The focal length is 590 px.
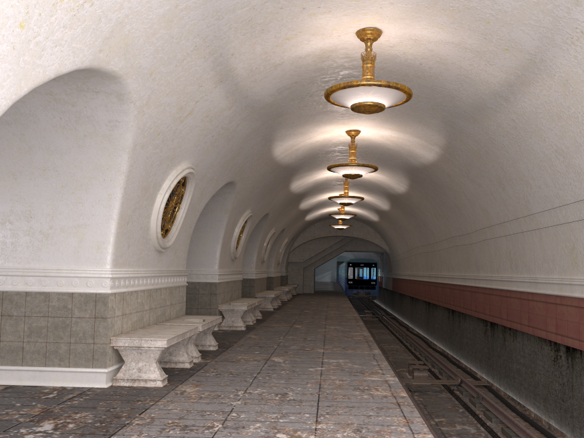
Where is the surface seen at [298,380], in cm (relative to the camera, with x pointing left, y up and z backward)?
(-7, -184, -672)

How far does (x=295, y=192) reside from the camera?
17577mm

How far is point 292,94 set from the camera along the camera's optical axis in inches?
340

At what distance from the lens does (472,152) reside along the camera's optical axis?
985 cm

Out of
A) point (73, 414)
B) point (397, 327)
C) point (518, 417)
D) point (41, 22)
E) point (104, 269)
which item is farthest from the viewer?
point (397, 327)

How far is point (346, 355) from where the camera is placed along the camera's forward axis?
882 cm

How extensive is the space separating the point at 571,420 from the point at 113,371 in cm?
612

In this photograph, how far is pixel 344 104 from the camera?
22.5 feet

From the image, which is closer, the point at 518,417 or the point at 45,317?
the point at 45,317

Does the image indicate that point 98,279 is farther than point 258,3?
Yes

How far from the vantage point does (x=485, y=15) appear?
586 cm

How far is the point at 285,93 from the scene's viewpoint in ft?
27.9

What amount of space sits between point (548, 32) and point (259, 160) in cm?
651

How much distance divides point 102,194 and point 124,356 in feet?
5.68

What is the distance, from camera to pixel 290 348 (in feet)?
31.3

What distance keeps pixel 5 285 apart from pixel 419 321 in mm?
17808

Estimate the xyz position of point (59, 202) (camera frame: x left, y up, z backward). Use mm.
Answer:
(2449, 169, -6338)

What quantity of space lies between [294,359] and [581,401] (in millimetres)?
3893

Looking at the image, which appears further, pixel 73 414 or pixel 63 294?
pixel 63 294

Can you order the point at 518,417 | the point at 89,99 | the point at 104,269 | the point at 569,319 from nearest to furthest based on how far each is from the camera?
the point at 89,99
the point at 104,269
the point at 569,319
the point at 518,417

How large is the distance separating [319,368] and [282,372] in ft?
1.89

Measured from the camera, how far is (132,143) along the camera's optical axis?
6.02 m

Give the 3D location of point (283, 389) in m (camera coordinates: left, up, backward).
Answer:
(0.08, -1.79, -6.22)
